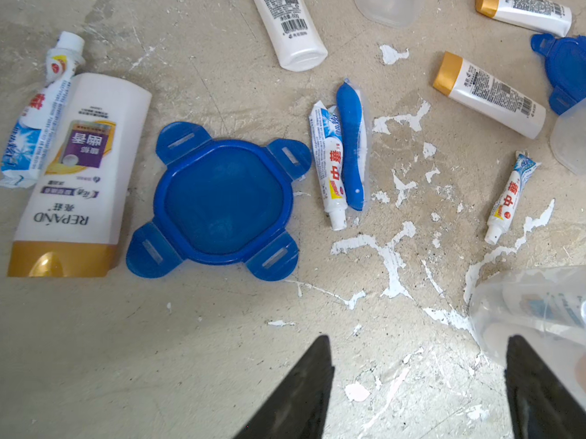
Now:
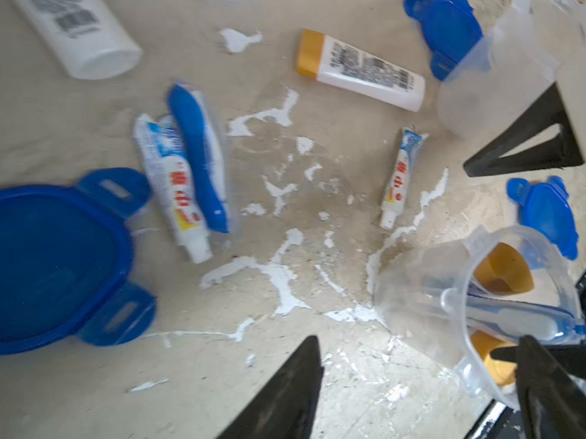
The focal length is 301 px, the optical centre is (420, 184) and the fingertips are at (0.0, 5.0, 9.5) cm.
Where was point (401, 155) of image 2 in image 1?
[514, 176]
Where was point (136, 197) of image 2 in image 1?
[301, 165]
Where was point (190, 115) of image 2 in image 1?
[351, 108]
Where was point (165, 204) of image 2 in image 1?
[322, 175]
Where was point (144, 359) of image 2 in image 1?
[281, 300]
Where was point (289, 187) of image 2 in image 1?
[411, 184]
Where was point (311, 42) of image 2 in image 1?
[451, 63]
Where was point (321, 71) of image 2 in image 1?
[455, 88]
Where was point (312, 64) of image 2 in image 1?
[448, 81]
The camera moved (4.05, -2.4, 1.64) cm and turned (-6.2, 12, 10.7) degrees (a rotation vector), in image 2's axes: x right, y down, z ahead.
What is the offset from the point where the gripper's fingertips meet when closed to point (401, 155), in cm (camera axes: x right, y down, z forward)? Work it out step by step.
Same point in image 1: (514, 176)
Lens distortion: small
Without the rotation = (514, 176) rotated by (6.2, -12, -10.7) degrees = (443, 133)
Disparity in x = 443 - 401 = 42 px
Pixels from centre = 443 - 420 = 23 px
Depth = (focal length * move right - pixels from centre * move ahead) / disparity = (301 * 4.05 - 23 * 1.64) / 42 = (1219.05 - 37.72) / 42 = 1181.33 / 42 = 28.1 cm
Right of the camera = (x - centre x) * depth / focal length = (401 - 420) * 28.1 / 301 = -1.8 cm
Down from the camera = (y - centre y) * depth / focal length = (155 - 184) * 28.1 / 301 = -2.7 cm
From the fingertips = (right, down, depth) - fingertips = (-1.8, -2.7, 28.1) - (0.0, 5.0, 9.5) = (-1.8, -7.7, 18.6) cm
Between the fingers? no
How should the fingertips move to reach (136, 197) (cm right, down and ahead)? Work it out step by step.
Same point in image 1: (301, 165)
Lens distortion: small
Without the rotation = (301, 165) rotated by (6.2, -12, -10.7) degrees = (214, 160)
Disparity in x = 214 - 136 = 78 px
Pixels from centre = 214 - 420 = -206 px
Depth = (focal length * move right - pixels from centre * move ahead) / disparity = (301 * 4.05 - (-206) * 1.64) / 78 = (1219.05 - (-337.84)) / 78 = 1556.89 / 78 = 20.0 cm
Right of the camera = (x - centre x) * depth / focal length = (136 - 420) * 20.0 / 301 = -18.9 cm
Down from the camera = (y - centre y) * depth / focal length = (197 - 184) * 20.0 / 301 = 0.9 cm
From the fingertips = (right, down, depth) - fingertips = (-18.9, 0.9, 20.0) - (0.0, 5.0, 9.5) = (-18.9, -4.1, 10.5) cm
Between the fingers? no
